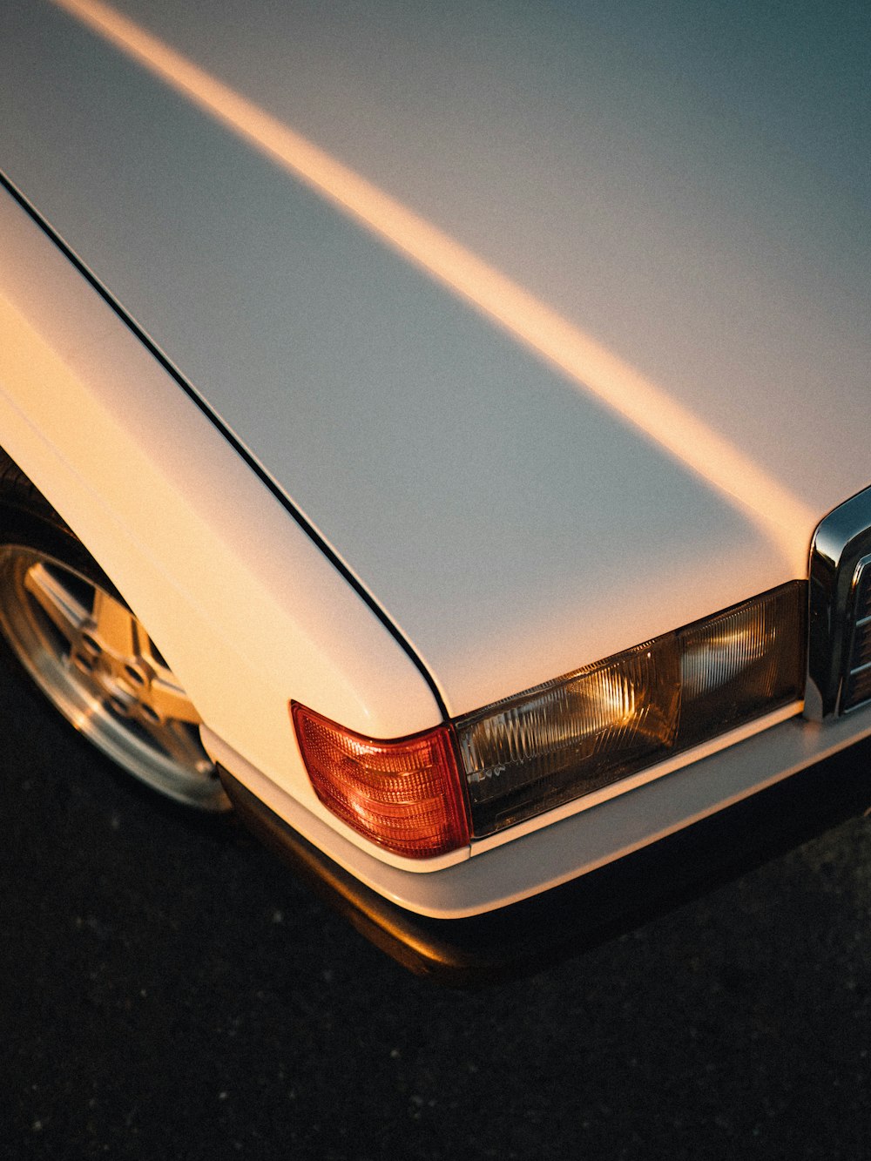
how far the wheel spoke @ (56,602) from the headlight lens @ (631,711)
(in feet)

about 3.1 ft

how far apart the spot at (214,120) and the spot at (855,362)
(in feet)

about 2.6 ft

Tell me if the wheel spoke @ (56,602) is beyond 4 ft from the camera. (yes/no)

yes

